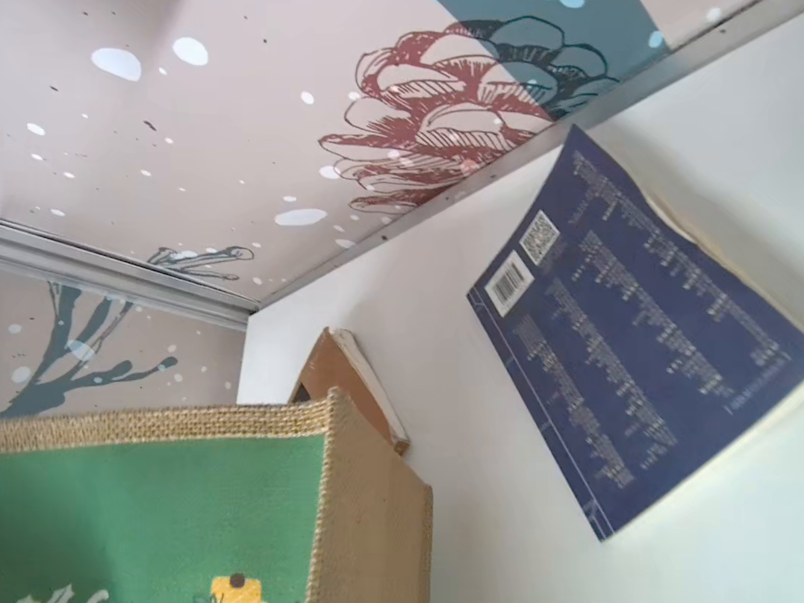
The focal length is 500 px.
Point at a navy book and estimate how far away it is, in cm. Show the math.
Position in the image: (650, 357)
Opposite edges: (540, 429), (703, 250)
Span in pixels = sqrt((703 - 540)**2 + (429 - 250)**2) = 242 px
Real span ~ 12.5 cm
Depth = focal length * real span / span in pixels = 500 * 12.5 / 242 = 25.8 cm
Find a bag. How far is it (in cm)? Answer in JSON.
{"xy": [102, 544], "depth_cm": 21.6}
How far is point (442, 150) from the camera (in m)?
0.424
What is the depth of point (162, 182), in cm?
50.1
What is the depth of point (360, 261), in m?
0.514
